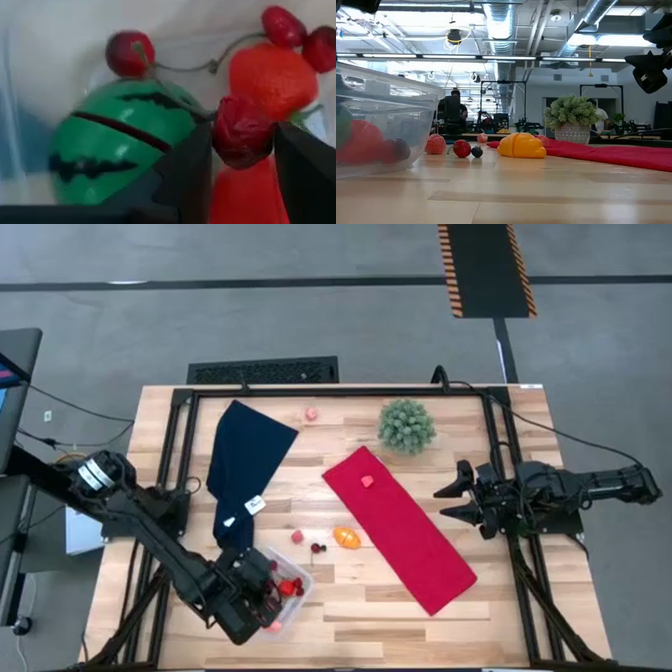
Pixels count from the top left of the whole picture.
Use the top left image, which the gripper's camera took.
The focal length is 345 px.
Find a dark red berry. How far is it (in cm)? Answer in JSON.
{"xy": [242, 132], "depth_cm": 10.5}
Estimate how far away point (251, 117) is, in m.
0.11
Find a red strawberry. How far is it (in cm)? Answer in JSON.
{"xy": [270, 80], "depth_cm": 14.7}
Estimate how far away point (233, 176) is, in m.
0.13
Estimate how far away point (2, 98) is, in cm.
16.0
